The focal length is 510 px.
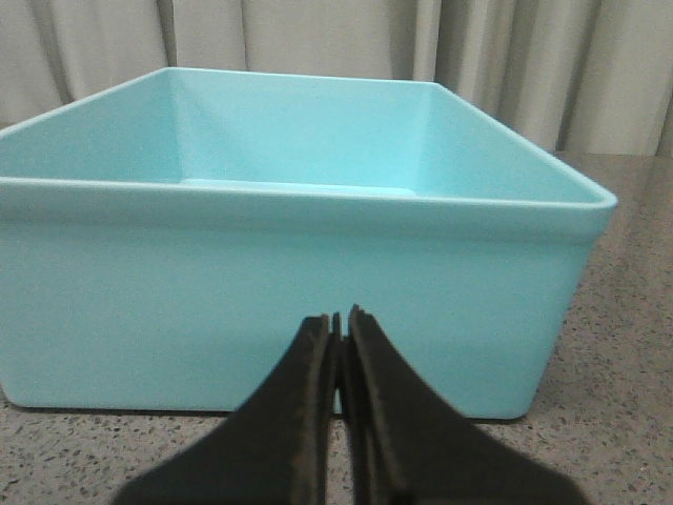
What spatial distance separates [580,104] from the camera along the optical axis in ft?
2.269

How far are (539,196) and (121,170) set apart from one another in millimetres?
254

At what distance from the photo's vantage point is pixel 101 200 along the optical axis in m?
0.164

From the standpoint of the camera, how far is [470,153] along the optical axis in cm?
33.1

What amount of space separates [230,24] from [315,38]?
101mm

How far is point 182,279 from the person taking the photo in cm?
17.9

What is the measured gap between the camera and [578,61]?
26.29 inches

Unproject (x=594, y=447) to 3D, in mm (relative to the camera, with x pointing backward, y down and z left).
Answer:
(-209, 88, -103)

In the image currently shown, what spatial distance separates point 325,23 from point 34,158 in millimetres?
456

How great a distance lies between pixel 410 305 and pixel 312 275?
0.038 metres

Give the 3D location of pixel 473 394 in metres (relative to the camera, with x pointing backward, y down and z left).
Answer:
(-0.209, 0.066, -0.055)

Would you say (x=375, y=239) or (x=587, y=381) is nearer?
(x=375, y=239)

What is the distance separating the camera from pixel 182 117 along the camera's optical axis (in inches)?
17.93

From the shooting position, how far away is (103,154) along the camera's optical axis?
1.009 feet

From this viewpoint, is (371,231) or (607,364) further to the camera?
(607,364)

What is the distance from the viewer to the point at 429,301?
186 mm
